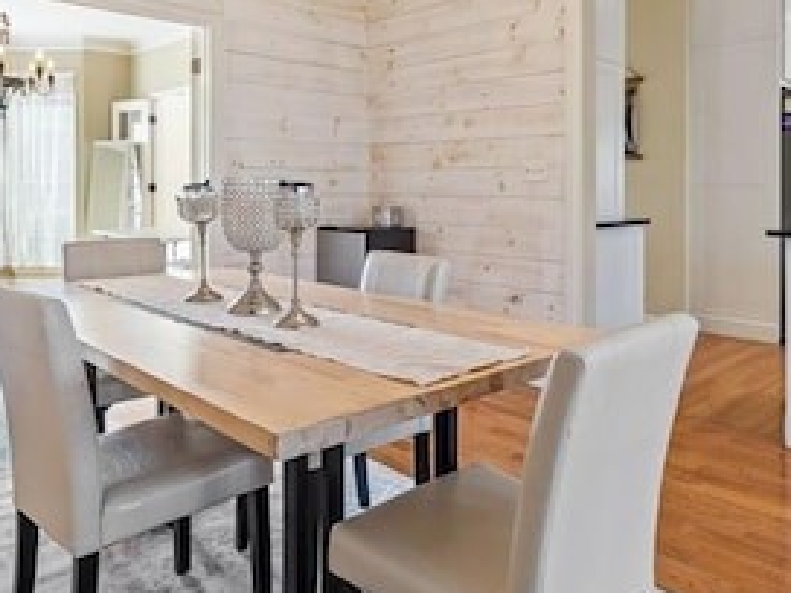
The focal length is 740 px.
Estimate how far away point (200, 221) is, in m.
2.06
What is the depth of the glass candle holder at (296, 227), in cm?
186.2
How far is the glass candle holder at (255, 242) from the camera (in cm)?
192.6
